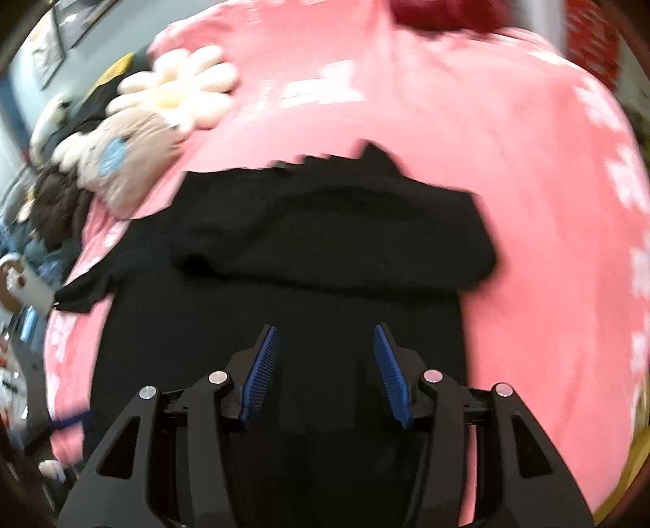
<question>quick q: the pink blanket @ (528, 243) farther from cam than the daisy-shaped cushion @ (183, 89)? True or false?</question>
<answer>False</answer>
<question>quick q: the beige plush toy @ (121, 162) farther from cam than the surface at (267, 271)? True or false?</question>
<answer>True</answer>
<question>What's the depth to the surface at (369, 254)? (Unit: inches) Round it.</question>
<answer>I'd say 8 inches.</answer>
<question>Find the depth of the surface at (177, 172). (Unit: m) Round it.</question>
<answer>Close to 0.45 metres.</answer>
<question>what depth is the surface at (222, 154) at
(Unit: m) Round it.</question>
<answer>About 0.43 metres.</answer>
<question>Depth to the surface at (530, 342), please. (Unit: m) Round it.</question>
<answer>I'd say 0.16 metres.</answer>
